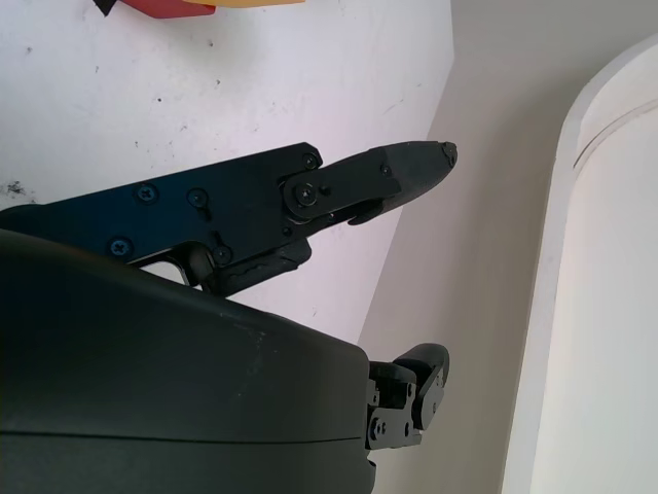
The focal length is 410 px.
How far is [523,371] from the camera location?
0.64 m

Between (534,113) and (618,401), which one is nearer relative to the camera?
(618,401)

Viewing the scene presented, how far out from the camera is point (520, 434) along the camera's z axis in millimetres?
591

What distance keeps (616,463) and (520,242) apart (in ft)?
1.39

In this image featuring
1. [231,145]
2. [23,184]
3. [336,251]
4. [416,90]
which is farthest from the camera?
[416,90]

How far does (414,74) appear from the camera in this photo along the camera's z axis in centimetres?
80.0

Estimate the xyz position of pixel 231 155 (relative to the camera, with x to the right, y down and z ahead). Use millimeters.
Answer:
(-90, -78, 344)

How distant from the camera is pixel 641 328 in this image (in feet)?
2.51

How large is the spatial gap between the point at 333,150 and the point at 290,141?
10.6cm

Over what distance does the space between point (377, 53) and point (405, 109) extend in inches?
7.28

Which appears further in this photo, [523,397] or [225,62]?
[523,397]

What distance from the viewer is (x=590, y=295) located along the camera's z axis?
81.7cm

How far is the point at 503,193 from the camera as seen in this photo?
91.6cm

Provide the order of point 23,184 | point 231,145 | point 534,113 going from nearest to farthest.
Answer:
1. point 23,184
2. point 231,145
3. point 534,113

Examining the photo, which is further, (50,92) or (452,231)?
(452,231)

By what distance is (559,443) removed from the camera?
2.278ft

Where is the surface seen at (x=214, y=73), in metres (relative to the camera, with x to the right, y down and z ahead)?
(-0.095, -0.135, 0.311)

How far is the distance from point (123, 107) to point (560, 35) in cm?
122.5

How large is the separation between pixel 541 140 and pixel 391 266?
0.49 m

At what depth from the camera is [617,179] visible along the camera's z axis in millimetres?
961

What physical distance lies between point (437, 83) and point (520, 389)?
728 millimetres

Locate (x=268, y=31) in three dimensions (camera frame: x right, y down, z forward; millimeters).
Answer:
(-62, -196, 363)

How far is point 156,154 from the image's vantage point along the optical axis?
27.3 cm
